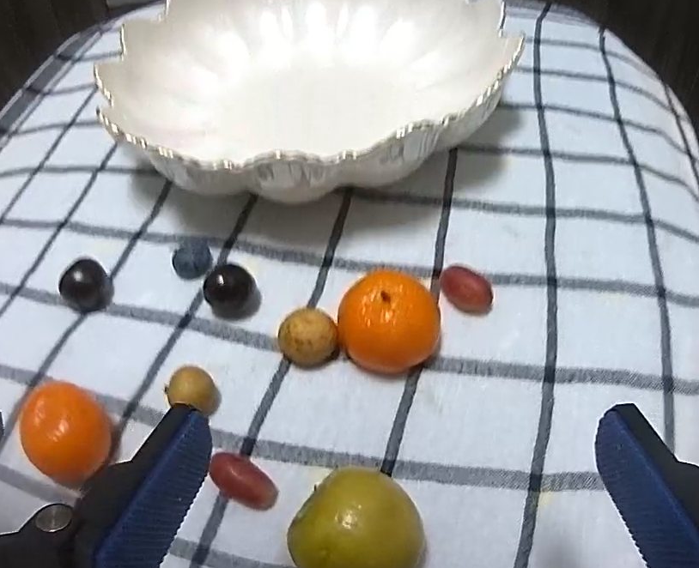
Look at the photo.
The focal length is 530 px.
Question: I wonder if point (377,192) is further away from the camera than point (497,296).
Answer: yes

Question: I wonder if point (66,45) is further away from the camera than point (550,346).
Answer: yes

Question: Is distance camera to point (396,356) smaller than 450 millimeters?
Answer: yes

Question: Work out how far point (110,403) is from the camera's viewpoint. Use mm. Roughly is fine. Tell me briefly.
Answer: Close to 238 millimeters.

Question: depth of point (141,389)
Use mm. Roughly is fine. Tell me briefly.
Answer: Maybe 243 millimeters.

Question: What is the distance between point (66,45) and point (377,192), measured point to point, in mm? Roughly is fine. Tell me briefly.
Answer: Around 395 millimeters.

